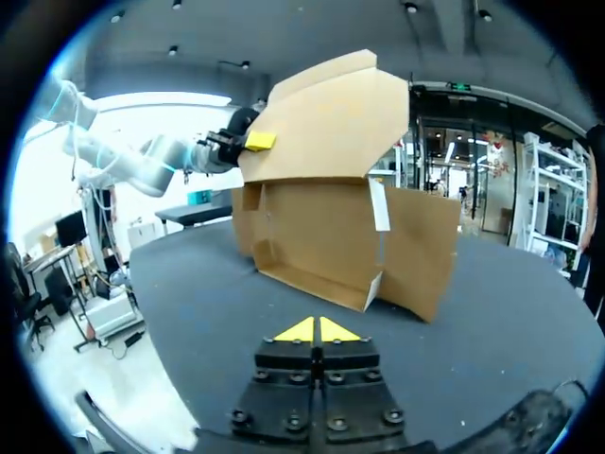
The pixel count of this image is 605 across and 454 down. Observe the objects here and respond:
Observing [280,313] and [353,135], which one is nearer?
[353,135]

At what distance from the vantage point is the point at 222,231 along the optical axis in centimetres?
61.3

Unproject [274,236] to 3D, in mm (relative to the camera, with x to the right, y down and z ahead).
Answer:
(-71, -10, 327)

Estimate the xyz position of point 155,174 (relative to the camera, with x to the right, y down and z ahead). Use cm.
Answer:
(-37.4, -15.9, 32.4)

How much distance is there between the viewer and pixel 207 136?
24.2 cm

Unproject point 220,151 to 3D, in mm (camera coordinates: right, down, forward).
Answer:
(-166, -158, 286)

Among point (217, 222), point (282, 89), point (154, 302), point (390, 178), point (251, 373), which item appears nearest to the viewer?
point (251, 373)

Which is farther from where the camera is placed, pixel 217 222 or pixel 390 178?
pixel 390 178

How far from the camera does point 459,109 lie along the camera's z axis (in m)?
2.295

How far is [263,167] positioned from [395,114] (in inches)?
7.06

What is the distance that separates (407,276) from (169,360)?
0.264 metres

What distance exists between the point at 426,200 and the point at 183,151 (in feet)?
1.648

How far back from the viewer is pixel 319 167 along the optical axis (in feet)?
0.615

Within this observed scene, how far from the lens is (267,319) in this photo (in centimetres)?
20.5

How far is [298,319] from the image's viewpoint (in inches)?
8.16

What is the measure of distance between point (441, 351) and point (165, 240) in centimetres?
73.3

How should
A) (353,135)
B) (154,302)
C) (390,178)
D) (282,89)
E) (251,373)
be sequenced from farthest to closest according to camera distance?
(390,178)
(282,89)
(154,302)
(353,135)
(251,373)

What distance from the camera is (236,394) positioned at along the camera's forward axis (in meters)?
0.110

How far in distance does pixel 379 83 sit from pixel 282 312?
26.9 cm

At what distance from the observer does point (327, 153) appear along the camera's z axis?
18.1 cm

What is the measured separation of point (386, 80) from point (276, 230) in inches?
10.42

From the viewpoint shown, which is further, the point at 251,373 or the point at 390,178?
the point at 390,178

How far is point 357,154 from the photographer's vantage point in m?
0.159
